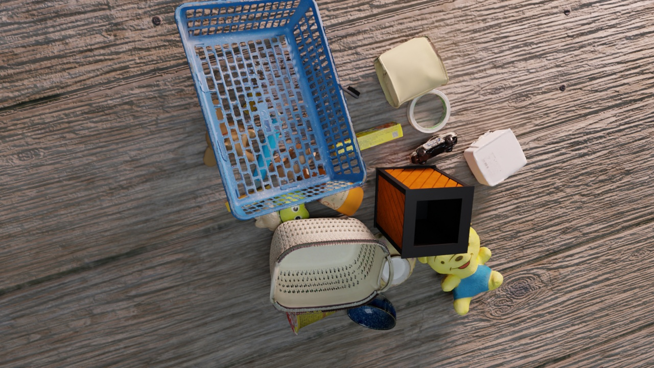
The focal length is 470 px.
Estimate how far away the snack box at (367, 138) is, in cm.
98.2
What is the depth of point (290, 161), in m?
0.92
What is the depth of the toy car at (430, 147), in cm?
101.9
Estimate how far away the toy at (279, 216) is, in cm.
98.3
